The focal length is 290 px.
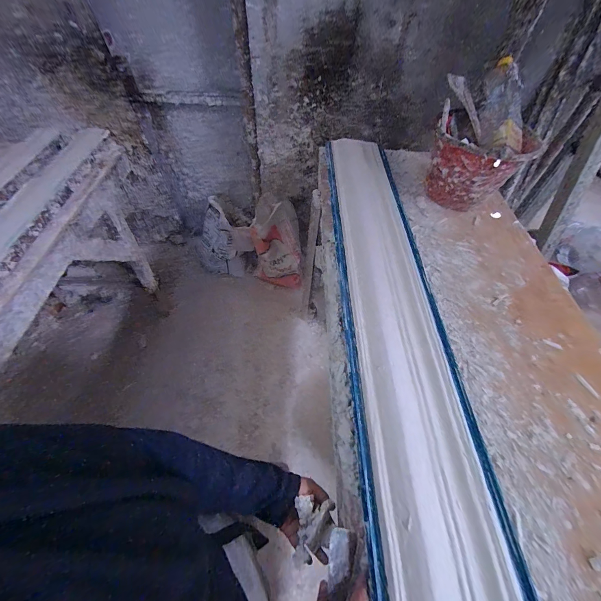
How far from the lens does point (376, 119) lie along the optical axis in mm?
1234

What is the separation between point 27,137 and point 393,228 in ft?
5.102

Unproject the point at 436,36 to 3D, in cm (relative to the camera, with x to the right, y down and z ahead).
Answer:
(48.4, -94.0, 102.6)

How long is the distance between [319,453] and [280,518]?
38.58 inches

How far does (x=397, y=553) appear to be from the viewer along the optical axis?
1.228 ft

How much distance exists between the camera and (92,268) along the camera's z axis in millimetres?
1439

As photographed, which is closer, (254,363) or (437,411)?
(437,411)

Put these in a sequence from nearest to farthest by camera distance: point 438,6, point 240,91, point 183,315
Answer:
point 438,6 < point 240,91 < point 183,315

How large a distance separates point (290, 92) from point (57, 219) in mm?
923

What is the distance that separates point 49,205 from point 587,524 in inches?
55.69

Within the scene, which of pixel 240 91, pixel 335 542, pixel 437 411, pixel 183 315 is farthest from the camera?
pixel 183 315

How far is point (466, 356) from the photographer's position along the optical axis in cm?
61.1

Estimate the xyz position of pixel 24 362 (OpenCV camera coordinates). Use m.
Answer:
(-1.341, 0.301, 1.400)

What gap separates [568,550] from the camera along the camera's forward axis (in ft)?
1.416

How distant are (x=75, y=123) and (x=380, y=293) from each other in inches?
58.13

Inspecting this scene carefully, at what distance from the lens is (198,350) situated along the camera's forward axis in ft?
5.119

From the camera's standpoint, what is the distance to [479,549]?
14.97 inches

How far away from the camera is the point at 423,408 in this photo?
1.565 feet

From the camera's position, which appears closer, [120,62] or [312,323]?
[120,62]

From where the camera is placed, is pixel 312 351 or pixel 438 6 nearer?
pixel 438 6

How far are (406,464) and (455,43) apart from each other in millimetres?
1359

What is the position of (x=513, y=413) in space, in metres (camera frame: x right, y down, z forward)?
(0.402, 0.213, 0.543)

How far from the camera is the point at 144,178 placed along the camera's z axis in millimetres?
1463
